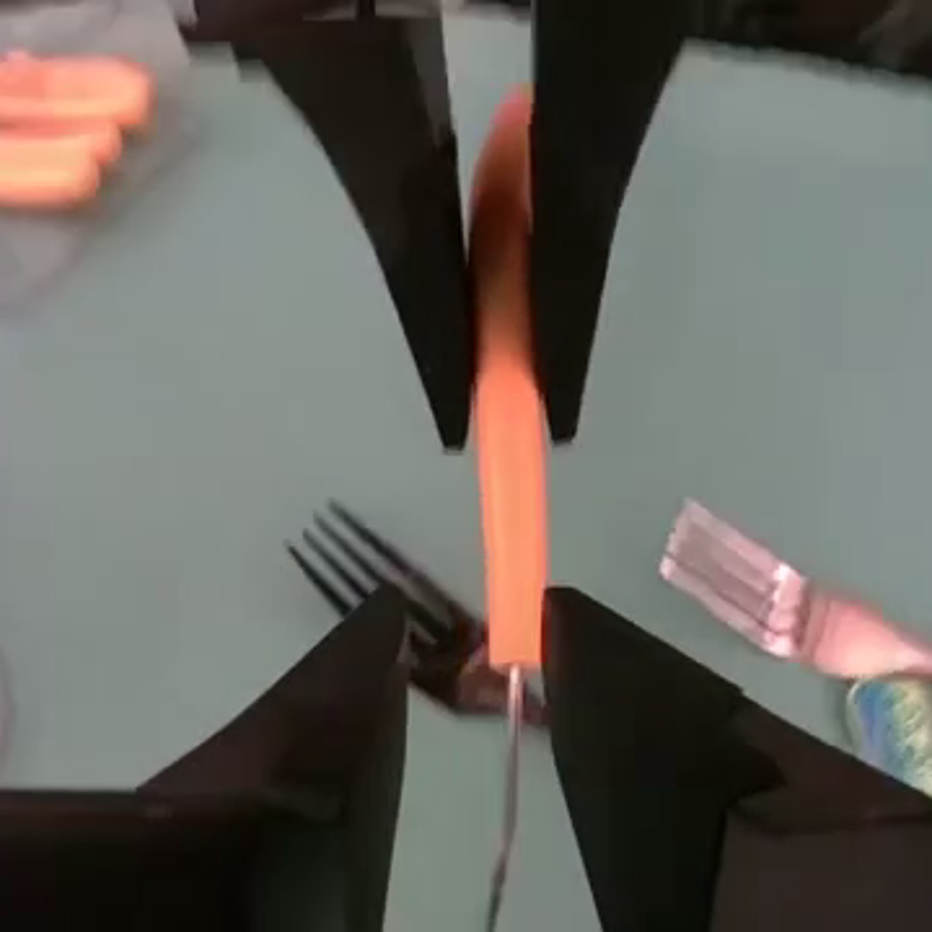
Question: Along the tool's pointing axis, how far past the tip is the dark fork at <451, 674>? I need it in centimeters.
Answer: 8.6

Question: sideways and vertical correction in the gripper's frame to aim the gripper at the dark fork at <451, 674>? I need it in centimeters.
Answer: right by 0.5, down by 6.5

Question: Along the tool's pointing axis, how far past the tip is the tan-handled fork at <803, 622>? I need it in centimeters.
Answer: 9.5

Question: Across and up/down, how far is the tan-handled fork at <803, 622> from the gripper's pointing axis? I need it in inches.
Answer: right by 3.8, down by 2.2

